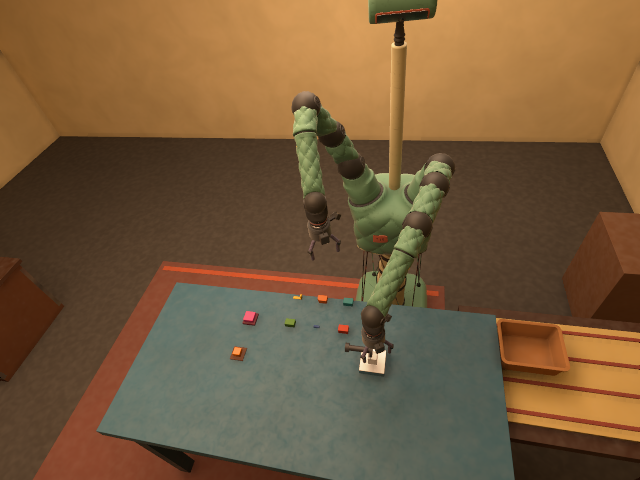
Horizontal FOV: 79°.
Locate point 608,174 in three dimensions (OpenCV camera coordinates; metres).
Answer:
(2.436, -0.553, 3.253)

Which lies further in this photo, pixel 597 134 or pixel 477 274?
pixel 597 134

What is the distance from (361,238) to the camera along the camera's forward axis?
70.26 inches

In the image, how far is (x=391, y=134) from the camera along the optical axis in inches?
60.59

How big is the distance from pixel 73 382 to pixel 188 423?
5.016 ft

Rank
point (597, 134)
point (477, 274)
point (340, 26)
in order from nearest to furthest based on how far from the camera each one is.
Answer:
point (477, 274) → point (340, 26) → point (597, 134)

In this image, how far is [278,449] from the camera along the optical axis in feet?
4.530

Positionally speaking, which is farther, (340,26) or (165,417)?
(340,26)

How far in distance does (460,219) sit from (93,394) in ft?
9.439

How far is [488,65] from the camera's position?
3247mm

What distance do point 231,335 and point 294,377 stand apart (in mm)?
359

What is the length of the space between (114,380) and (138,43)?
309.3 centimetres

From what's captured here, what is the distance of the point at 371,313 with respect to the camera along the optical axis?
4.071 feet

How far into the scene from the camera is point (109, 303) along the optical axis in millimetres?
2926

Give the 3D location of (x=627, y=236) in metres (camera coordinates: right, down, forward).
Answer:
(1.624, -0.018, 2.035)

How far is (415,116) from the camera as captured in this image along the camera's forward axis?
12.185 feet

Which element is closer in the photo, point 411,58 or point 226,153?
point 411,58

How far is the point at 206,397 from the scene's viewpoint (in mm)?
1541

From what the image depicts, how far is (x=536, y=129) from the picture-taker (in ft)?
11.727

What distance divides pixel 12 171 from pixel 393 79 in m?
4.707

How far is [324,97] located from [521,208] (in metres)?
2.050

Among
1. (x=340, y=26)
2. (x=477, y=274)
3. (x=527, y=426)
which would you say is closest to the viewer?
(x=527, y=426)

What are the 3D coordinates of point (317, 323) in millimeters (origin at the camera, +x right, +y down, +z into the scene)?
(-11, 371, 1711)
